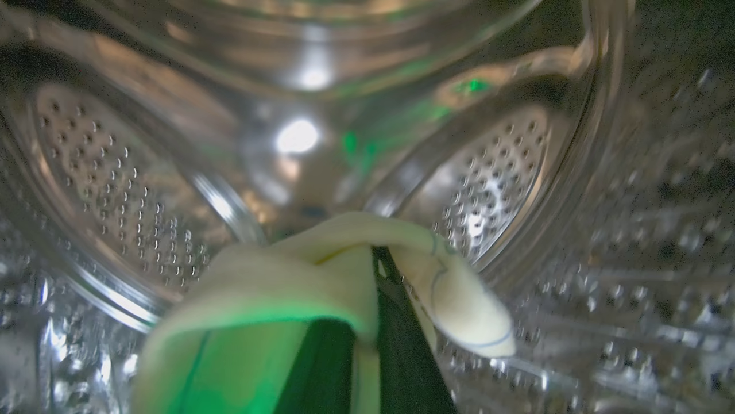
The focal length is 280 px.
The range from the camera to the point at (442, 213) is 10.7 in.
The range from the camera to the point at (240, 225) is 10.2 in.
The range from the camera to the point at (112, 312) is 10.7 in.
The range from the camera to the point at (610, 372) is 7.8 in.
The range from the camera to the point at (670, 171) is 7.2 in.
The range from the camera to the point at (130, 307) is 11.0 in.
